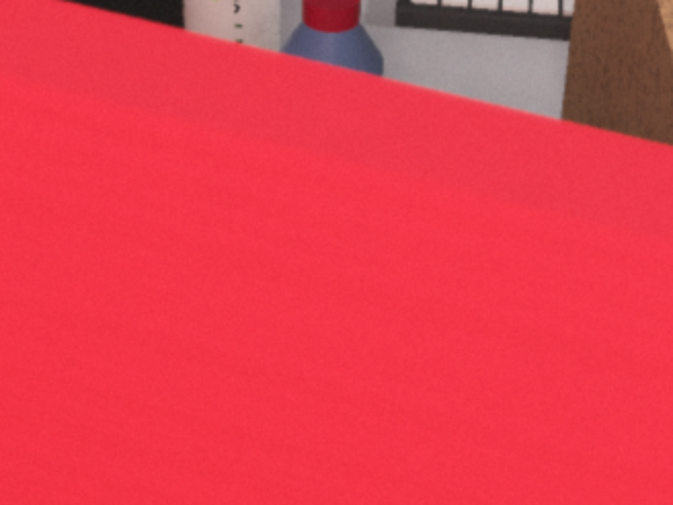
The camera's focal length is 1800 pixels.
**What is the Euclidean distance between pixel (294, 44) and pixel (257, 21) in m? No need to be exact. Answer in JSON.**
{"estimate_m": 0.07}

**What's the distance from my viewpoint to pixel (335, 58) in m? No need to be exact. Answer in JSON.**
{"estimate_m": 0.92}

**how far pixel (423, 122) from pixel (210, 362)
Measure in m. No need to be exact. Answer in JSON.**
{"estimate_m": 0.05}

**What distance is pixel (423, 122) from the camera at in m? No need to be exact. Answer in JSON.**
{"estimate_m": 0.23}

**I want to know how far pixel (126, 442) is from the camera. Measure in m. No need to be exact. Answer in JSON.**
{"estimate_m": 0.27}

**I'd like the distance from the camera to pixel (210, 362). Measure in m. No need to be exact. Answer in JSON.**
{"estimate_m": 0.25}

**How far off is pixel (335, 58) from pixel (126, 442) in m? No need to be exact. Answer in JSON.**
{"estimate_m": 0.66}

